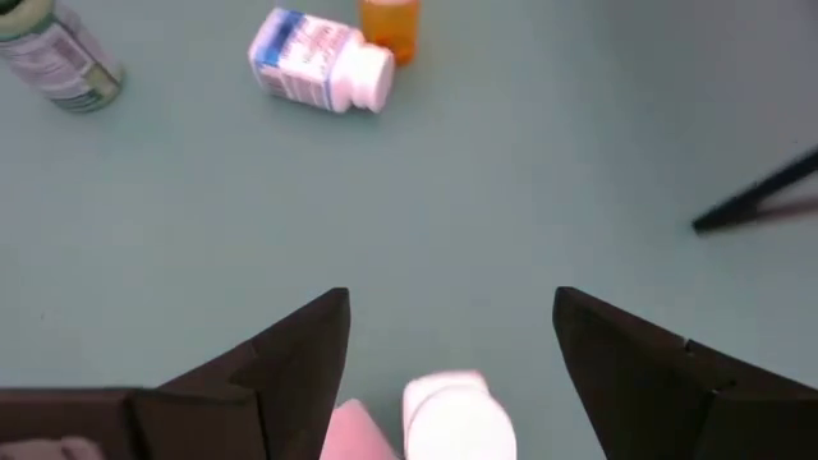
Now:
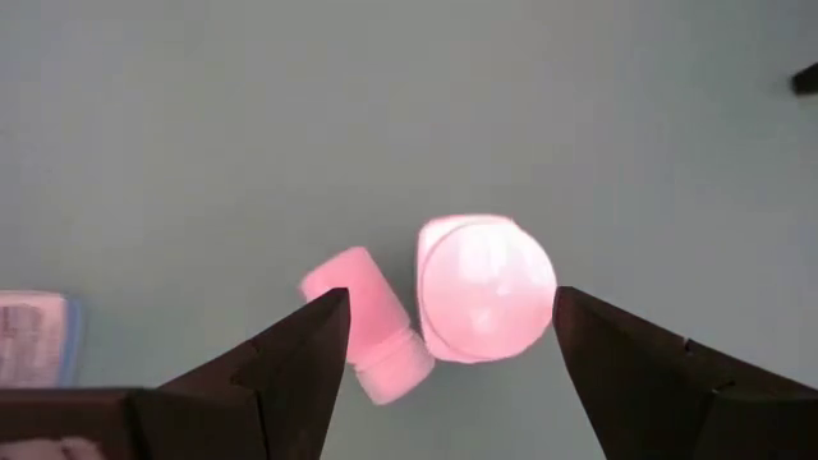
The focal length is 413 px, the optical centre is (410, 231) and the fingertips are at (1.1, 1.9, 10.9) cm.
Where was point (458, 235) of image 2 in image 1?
[435, 403]
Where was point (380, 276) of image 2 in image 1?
[375, 427]
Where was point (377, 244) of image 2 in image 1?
[371, 396]
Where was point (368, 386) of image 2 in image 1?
out of view
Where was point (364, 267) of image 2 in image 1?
[361, 423]
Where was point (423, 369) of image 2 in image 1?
out of view
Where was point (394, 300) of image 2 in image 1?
[388, 452]
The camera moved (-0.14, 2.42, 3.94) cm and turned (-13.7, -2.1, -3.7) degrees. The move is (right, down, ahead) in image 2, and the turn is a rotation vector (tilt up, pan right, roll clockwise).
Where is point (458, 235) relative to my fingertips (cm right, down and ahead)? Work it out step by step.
Match in image 1: (435, 403)
Lens distortion: small
With the camera's turn undone = (435, 403) rotated by (13.7, 2.1, 3.7) degrees = (441, 298)
Parallax in y = 298 - 235 = 63 px
Pixels from centre = 298 - 231 = 67 px
Depth = (focal length × move down - pixels from centre × move ahead) / parallax = (413 × 2.42 - 67 × 3.94) / 63 = (999.46 - 263.98) / 63 = 735.48 / 63 = 11.7 cm
Right of the camera = (x - centre x) × depth / focal length = (458 - 410) × 11.7 / 413 = 1.4 cm
Down from the camera = (y - centre y) × depth / focal length = (235 - 231) × 11.7 / 413 = 0.1 cm
From the fingertips = (right, down, depth) - fingertips = (1.4, 0.1, 11.7) - (1.1, 1.9, 10.9) = (0.3, -1.8, 0.8) cm
Between the fingers? maybe
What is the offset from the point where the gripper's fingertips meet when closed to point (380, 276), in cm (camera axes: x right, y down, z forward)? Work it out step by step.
Match in image 1: (375, 427)
Lens distortion: small
With the camera's turn undone = (375, 427) rotated by (13.7, 2.1, 3.7) degrees = (384, 314)
Parallax in y = 314 - 276 = 38 px
Pixels from centre = 314 - 231 = 83 px
Depth = (focal length × move down - pixels from centre × move ahead) / parallax = (413 × 2.42 - 83 × 3.94) / 38 = (999.46 - 327.02) / 38 = 672.44 / 38 = 17.7 cm
Right of the camera = (x - centre x) × depth / focal length = (380 - 410) × 17.7 / 413 = -1.3 cm
Down from the camera = (y - centre y) × depth / focal length = (276 - 231) × 17.7 / 413 = 1.9 cm
From the fingertips = (right, down, depth) - fingertips = (-1.3, 1.9, 17.7) - (1.1, 1.9, 10.9) = (-2.4, 0.0, 6.8) cm
Between the fingers? no
